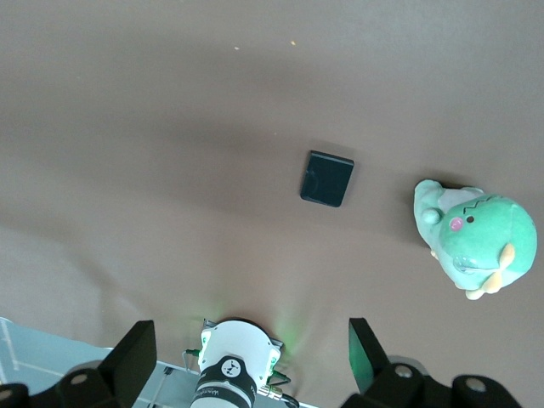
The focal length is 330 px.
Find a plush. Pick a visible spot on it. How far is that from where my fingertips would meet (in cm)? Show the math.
Where the fingertips would meet: pixel (252, 325), depth ≈ 16.4 cm
Plush: pixel (471, 239), depth ≈ 38.2 cm
Forward = object depth - fingertip depth = 38.2 - 16.4 = 21.8 cm
Right of the fingertips ≈ 24.2 cm
Down from the fingertips ≈ -2.0 cm
Straight-line distance = sqrt(forward^2 + right^2 + down^2) = sqrt(21.8^2 + 24.2^2 + (-2.0)^2) = 32.6 cm
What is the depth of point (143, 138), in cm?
57.5
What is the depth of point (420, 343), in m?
0.688
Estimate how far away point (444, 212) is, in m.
0.454
